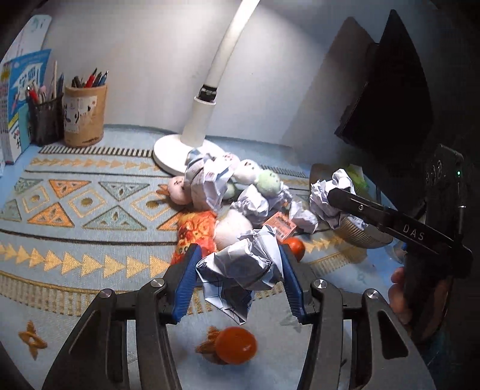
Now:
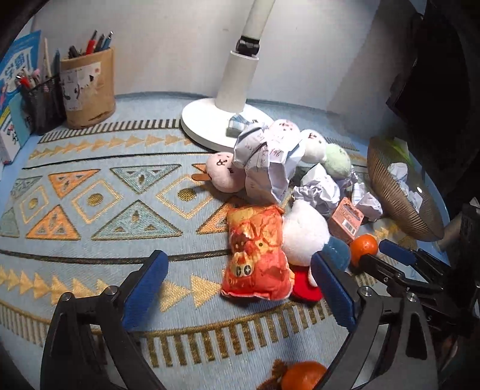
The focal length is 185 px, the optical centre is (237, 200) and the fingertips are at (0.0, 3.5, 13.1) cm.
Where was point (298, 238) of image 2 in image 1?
[226, 233]
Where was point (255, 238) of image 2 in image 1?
[193, 229]
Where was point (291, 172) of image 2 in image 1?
[223, 189]
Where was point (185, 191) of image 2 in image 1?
[151, 202]
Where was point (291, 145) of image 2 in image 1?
[221, 169]
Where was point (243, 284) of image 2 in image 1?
[182, 258]
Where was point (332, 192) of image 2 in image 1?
[258, 204]
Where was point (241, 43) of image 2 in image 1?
[202, 91]
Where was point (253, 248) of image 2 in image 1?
[191, 235]
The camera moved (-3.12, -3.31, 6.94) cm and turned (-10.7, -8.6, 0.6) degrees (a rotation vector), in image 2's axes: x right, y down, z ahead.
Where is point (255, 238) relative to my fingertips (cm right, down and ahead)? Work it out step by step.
In image 1: (193, 229)
Lens distortion: small
Corrected for the turn = (193, 229) rotated by (10.7, 8.6, -0.6) degrees = (222, 194)
Parallax in y = 194 − 238 = -44 px
Pixels from centre = 194 − 200 = -6 px
Depth = (focal length × move down − pixels from centre × move ahead) ÷ parallax = (185 × (-3.31) − (-6) × 6.94) ÷ (-44) = (-612.35 − (-41.64)) ÷ (-44) = -570.71 ÷ (-44) = 13.0 cm
Right of the camera = (x − centre x) × depth ÷ focal length = (255 − 237) × 13.0 ÷ 185 = 1.3 cm
Down from the camera = (y − centre y) × depth ÷ focal length = (238 − 200) × 13.0 ÷ 185 = 2.7 cm
Offset = (right, down, depth) − fingertips = (1.3, 2.7, 13.0) − (0.0, 3.5, 13.1) = (1.3, -0.8, -0.1) cm
Would the fingertips close on that exact spot? yes
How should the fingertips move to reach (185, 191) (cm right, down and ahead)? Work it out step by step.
In image 1: (151, 202)
Lens distortion: small
Corrected for the turn = (151, 202) rotated by (10.7, 8.6, -0.6) degrees = (182, 169)
Parallax in y = 169 − 191 = -22 px
Pixels from centre = 169 − 200 = -31 px
Depth = (focal length × move down − pixels from centre × move ahead) ÷ parallax = (185 × (-3.31) − (-31) × 6.94) ÷ (-22) = (-612.35 − (-215.14)) ÷ (-22) = -397.21 ÷ (-22) = 18.1 cm
Right of the camera = (x − centre x) × depth ÷ focal length = (185 − 237) × 18.1 ÷ 185 = -5.1 cm
Down from the camera = (y − centre y) × depth ÷ focal length = (191 − 200) × 18.1 ÷ 185 = -0.9 cm
Offset = (right, down, depth) − fingertips = (-5.1, -0.9, 18.1) − (0.0, 3.5, 13.1) = (-5.1, -4.4, 5.0) cm
Would the fingertips close on that exact spot? no
